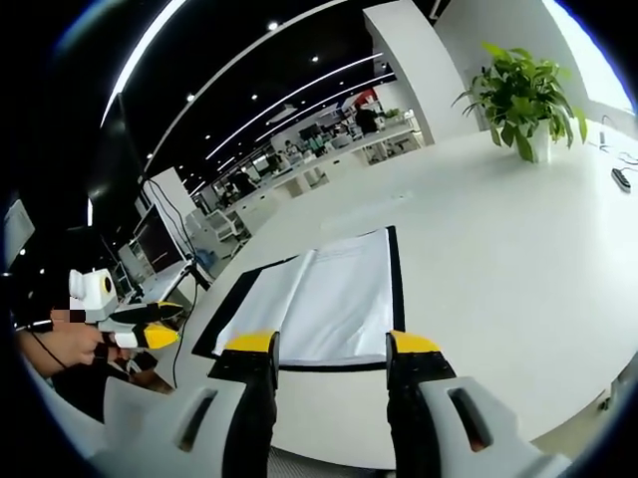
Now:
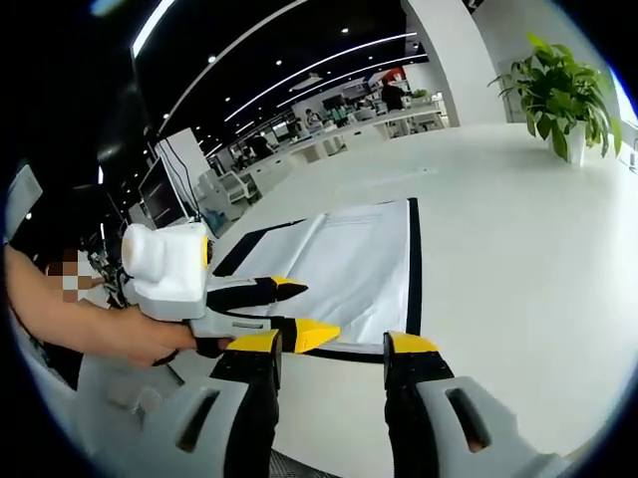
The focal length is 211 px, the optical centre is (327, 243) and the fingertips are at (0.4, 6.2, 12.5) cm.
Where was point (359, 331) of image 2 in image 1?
[355, 346]
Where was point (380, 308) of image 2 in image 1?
[370, 326]
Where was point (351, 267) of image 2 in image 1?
[343, 295]
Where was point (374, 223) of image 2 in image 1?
[359, 255]
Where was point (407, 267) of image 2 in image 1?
[390, 289]
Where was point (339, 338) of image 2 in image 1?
[338, 354]
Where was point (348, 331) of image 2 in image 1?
[345, 347]
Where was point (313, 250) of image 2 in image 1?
[308, 284]
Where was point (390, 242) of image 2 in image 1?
[374, 270]
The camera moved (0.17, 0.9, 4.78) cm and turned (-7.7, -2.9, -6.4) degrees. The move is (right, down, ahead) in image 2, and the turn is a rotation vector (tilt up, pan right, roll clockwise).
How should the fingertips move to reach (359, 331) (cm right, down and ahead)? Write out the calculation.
Same point in image 1: (355, 346)
Lens distortion: too large to triangulate
Estimated depth ≈ 19.7 cm
Right of the camera ≈ 3.2 cm
Down from the camera ≈ 8.8 cm
Offset = (right, down, depth) - fingertips = (3.2, 8.8, 19.7) - (0.4, 6.2, 12.5) = (2.8, 2.6, 7.2) cm
Between the fingers? no
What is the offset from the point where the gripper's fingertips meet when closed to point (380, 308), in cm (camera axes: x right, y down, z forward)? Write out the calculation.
Same point in image 1: (370, 326)
Lens distortion: small
With the camera's turn undone = (370, 326) rotated by (7.7, 2.9, 6.4) degrees = (371, 300)
Shift in x = 371 - 380 = -9 px, too small to triangulate
Estimated depth ≈ 20.9 cm
Right of the camera ≈ 5.6 cm
Down from the camera ≈ 6.8 cm
Offset = (right, down, depth) - fingertips = (5.6, 6.8, 20.9) - (0.4, 6.2, 12.5) = (5.2, 0.6, 8.4) cm
Between the fingers? no
